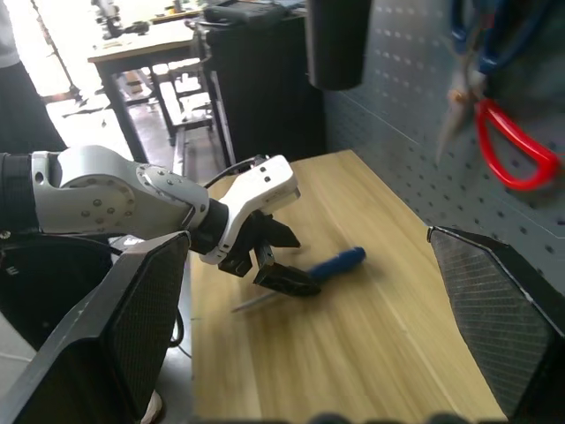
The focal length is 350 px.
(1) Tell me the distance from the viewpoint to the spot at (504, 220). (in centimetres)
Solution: 29.6 cm
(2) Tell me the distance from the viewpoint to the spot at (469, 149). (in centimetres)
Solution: 31.7 cm
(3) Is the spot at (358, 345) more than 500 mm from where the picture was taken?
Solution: no
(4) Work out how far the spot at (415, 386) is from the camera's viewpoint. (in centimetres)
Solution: 27.4 cm
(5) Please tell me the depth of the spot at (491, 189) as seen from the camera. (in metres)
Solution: 0.301 m
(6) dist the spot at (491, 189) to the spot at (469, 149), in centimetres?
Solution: 4.2 cm
